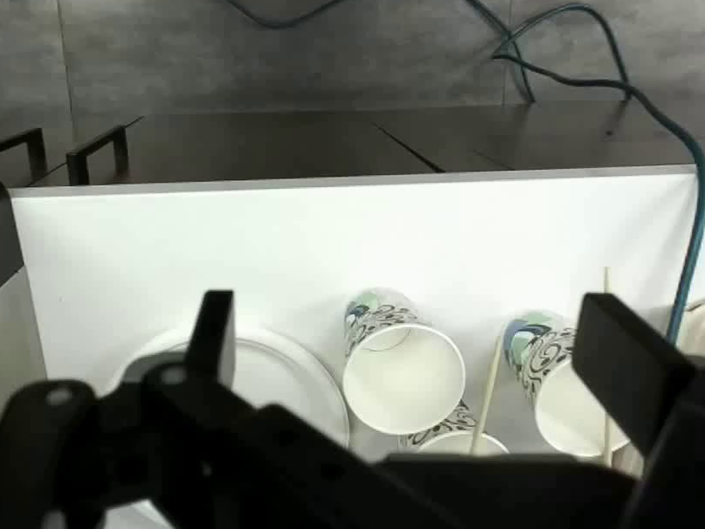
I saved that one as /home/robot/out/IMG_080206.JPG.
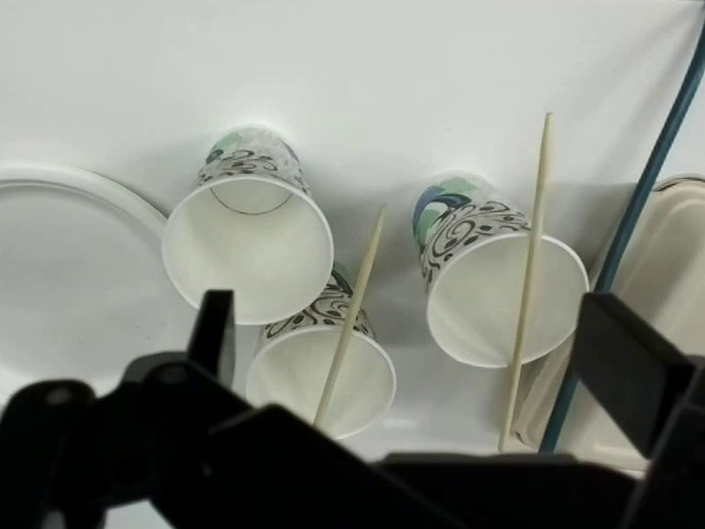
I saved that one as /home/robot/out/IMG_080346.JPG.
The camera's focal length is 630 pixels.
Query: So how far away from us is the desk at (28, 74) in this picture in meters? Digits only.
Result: 0.365
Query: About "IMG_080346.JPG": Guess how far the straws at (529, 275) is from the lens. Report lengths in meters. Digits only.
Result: 0.339
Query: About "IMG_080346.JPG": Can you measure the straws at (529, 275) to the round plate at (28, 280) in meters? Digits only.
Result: 0.337
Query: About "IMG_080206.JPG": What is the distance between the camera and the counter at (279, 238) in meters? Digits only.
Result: 0.531
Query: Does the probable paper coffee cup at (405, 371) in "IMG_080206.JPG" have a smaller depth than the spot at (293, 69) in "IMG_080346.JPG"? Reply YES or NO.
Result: NO.
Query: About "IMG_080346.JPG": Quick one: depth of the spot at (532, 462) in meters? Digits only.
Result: 0.100
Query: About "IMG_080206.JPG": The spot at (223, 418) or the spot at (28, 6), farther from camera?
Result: spot at (28, 6)
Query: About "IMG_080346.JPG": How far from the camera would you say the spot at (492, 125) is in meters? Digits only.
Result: 0.420
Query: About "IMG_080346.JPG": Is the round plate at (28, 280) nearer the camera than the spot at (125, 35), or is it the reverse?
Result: spot at (125, 35)
